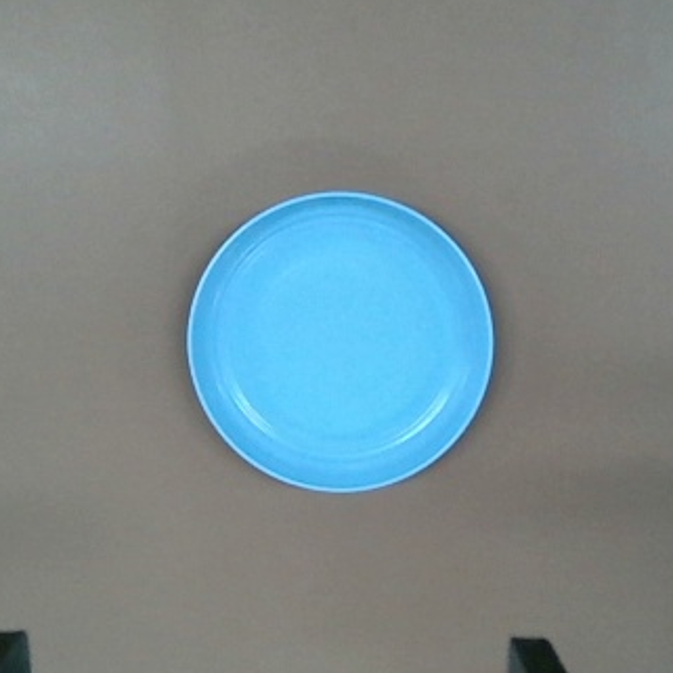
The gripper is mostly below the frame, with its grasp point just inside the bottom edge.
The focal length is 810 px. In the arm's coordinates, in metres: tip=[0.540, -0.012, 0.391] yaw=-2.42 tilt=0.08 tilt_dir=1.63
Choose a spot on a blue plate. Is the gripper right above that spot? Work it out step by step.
Blue plate: pixel (340, 338)
Going straight down, the gripper lands at: (335, 350)
Gap right in the image ≈ 0.004 m
Gap up in the image ≈ 0.008 m
Image right, in the arm's axes = (cos(yaw), sin(yaw)) = (cos(-2.42), sin(-2.42)) = (-0.751, -0.661)
Image up, in the arm's axes = (-sin(yaw), cos(yaw)) = (0.661, -0.751)
Move = gap right × image right + gap up × image up = 0.004 × (-0.751, -0.661) + 0.008 × (0.661, -0.751) = (0.002, -0.009) m
New position = tip + move = (0.540, -0.012) + (0.002, -0.009) = (0.542, -0.021) m
Length of the move = √(0.002² + (-0.009)²) = 0.009 m
Lined up (within 0.02 m)? 0.009 < 0.02, so yes
